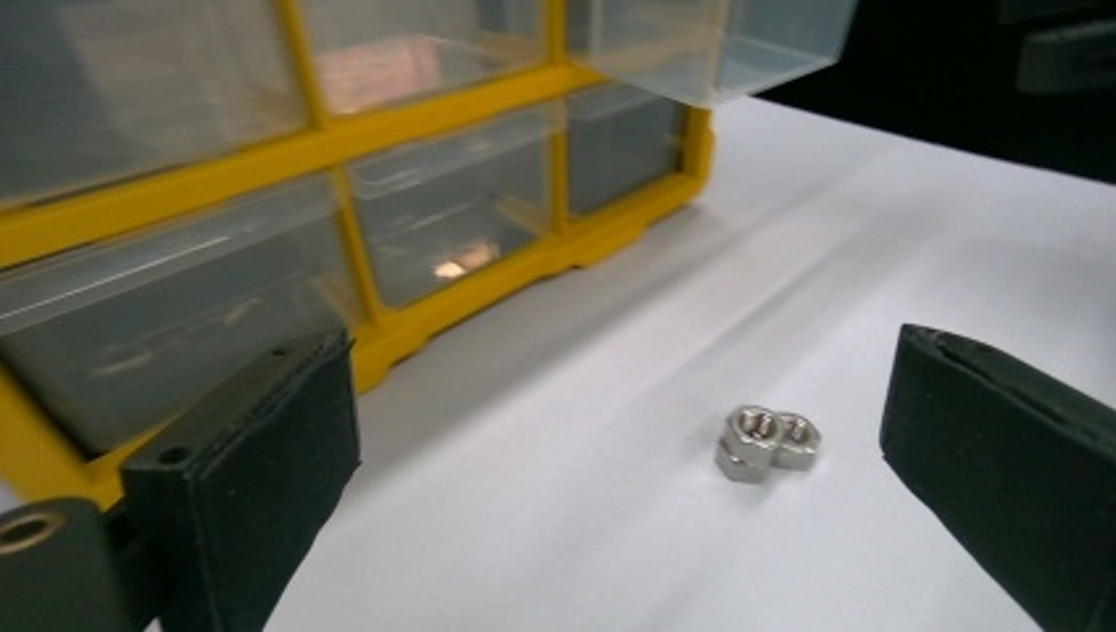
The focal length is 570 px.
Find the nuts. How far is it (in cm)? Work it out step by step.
Pixel: (767, 438)
Endpoints: (720, 438), (813, 457)
Size in pixels = √((813 - 720)² + (457 - 438)²) = 95 px
Actual size ≈ 3.8 cm
Distance = focal length × actual size / size in pixels = 570 × 3.8 / 95 = 22.8 cm
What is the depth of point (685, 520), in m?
0.218
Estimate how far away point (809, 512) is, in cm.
22.0
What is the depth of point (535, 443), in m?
0.248
